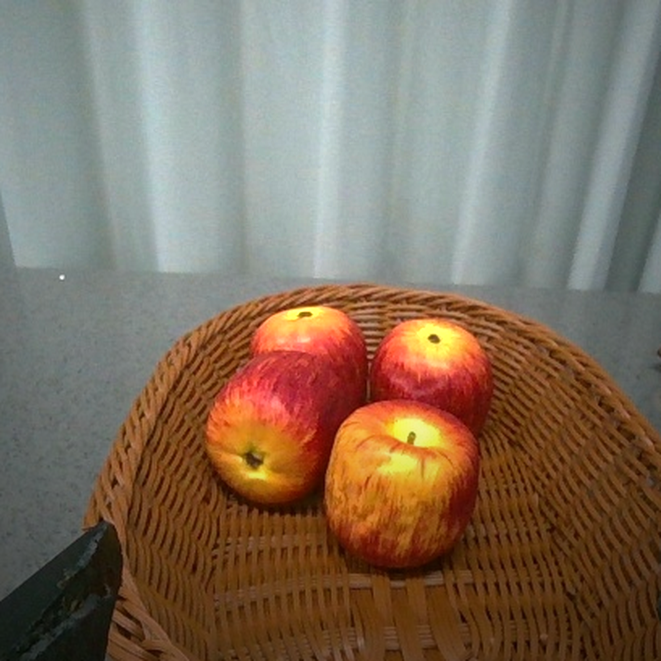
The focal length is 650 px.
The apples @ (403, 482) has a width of 6.3 cm.
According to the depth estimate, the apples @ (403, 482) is 25.5 cm from the camera.
